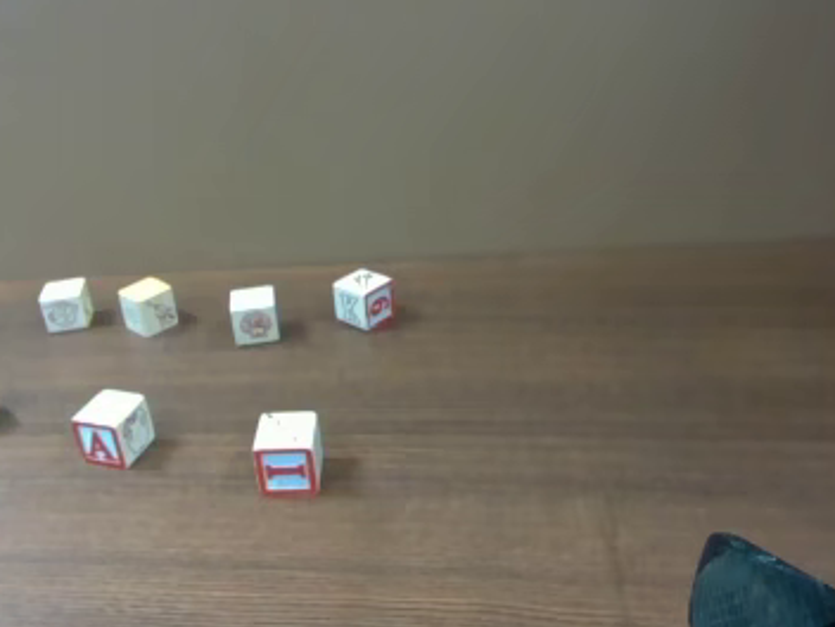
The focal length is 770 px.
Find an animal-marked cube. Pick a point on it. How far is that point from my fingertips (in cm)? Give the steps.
Where the fingertips would meet: at (320, 571), depth: about 9.5 cm
Animal-marked cube: at (110, 423), depth: about 40.7 cm
Ahead = object depth - fingertip depth = 40.7 - 9.5 = 31.2 cm
Right of the fingertips: about -11.2 cm
Down from the fingertips: about 3.7 cm
Total distance = sqrt(ahead^2 + right^2 + down^2) = sqrt(31.2^2 + (-11.2)^2 + 3.7^2) = 33.4 cm
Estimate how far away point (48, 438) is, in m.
0.451
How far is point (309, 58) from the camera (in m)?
0.561
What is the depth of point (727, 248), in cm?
57.4
